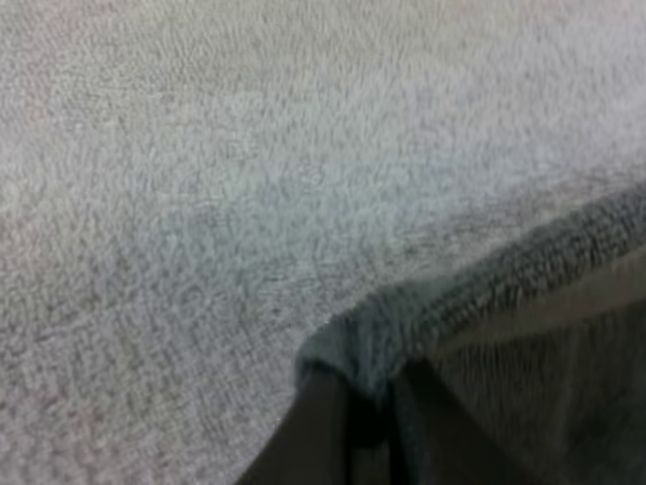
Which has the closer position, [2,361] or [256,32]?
[2,361]

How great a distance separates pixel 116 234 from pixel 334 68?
0.109 meters

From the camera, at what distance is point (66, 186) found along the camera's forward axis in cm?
20.4

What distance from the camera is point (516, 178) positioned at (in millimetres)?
246

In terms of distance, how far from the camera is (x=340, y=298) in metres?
0.209

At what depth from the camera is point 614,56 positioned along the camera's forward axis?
288 millimetres

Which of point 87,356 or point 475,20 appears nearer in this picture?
point 87,356

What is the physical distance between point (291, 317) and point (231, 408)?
0.035 meters

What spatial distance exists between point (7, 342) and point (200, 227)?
6.7 cm

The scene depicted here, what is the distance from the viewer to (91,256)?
0.196 m

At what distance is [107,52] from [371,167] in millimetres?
106

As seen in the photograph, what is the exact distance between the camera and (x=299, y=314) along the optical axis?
0.668ft

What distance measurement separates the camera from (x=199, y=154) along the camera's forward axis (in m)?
0.219

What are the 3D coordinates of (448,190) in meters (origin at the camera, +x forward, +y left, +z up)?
(0.237, -0.043, 0.024)

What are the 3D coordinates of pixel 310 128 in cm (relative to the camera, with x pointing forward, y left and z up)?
(23.4, 1.0, 4.7)

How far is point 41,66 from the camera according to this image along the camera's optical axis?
219mm

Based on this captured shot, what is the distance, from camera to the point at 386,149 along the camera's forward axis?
0.238 meters

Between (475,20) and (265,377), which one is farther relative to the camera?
(475,20)

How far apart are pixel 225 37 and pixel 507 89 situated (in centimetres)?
11.9

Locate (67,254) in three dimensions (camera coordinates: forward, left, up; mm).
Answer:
(195, 85, 0)

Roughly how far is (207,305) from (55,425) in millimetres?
55
